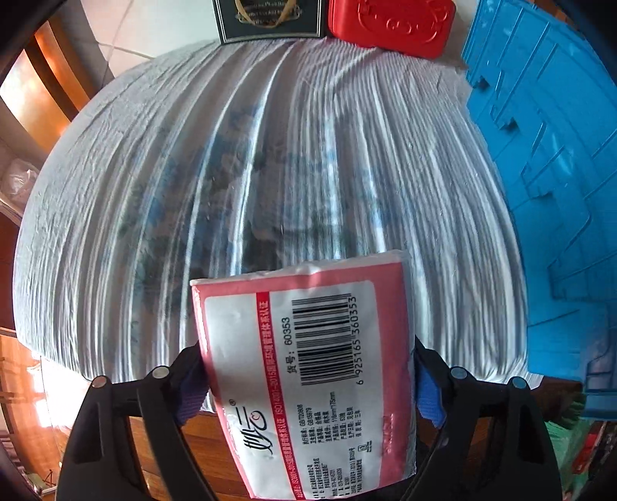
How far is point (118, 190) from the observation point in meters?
0.258

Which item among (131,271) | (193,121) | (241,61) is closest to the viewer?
(131,271)

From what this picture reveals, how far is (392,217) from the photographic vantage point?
24.7 cm

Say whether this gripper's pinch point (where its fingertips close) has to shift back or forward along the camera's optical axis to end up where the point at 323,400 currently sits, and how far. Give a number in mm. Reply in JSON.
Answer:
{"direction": "back", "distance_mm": 51}

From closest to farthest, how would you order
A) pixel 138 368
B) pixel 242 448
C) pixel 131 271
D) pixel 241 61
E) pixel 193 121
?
1. pixel 242 448
2. pixel 138 368
3. pixel 131 271
4. pixel 193 121
5. pixel 241 61

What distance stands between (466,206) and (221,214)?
0.998 feet

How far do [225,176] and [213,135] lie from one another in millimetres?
86

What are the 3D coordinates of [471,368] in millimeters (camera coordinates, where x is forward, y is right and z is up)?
(198, 183, -120)

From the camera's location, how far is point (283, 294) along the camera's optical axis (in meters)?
0.084

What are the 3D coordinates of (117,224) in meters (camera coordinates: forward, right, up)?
(0.241, -0.257, 0.049)

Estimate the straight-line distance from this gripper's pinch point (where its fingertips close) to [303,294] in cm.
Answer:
5.2

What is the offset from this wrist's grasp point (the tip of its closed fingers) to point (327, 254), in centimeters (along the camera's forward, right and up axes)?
(10.3, 1.9, 4.1)

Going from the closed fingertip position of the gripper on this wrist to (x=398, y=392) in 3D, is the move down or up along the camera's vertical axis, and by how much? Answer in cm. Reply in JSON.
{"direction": "down", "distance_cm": 1.8}

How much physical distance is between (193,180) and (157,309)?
6.29 inches

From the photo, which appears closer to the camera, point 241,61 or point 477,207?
point 477,207

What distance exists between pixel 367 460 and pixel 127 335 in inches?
10.40

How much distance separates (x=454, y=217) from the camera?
250 mm

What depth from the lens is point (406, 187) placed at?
26.0cm

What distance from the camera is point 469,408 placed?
0.051m

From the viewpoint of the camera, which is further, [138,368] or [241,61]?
[241,61]

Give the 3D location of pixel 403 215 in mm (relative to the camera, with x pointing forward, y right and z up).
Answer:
(248, 107, 51)

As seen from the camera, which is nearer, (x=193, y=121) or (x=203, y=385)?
(x=203, y=385)

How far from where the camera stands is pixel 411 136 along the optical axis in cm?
29.0

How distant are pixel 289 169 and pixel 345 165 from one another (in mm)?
67

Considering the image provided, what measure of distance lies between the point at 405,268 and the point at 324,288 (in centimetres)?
3.3

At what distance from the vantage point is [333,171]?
10.37 inches

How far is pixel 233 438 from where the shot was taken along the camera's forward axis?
7.8 cm
